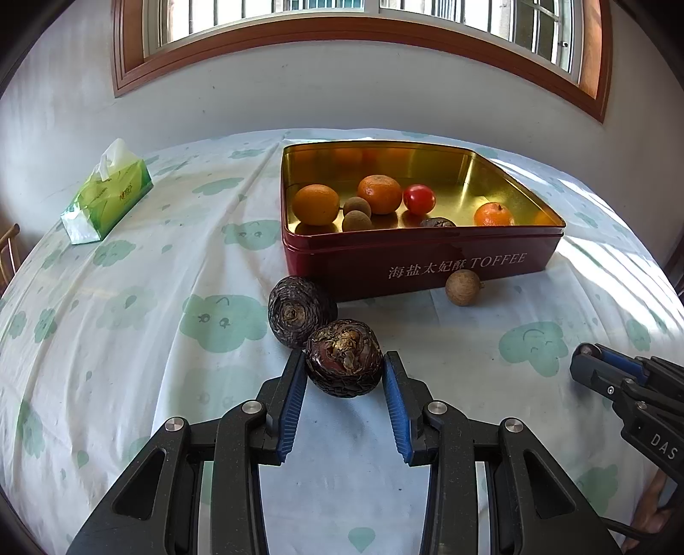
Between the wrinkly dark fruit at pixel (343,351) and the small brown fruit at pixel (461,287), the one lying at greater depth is the small brown fruit.
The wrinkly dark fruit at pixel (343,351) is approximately 0.033 m in width.
